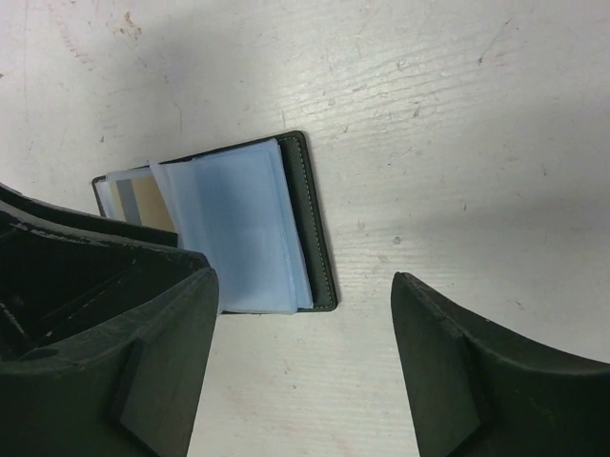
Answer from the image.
Which of the two, the surface at (375, 280) or the surface at (19, 249), is further from the camera?
The surface at (375, 280).
For this image, determine the depth of the surface at (493, 386).
6.8 centimeters.
I'd like the distance from the camera to the surface at (330, 336).
25.2 centimeters.
What's the range from the camera to the surface at (353, 426)?
26.2 centimeters.
How do the surface at (126, 417) and the surface at (535, 268) compare, which is closer to the camera?
The surface at (126, 417).
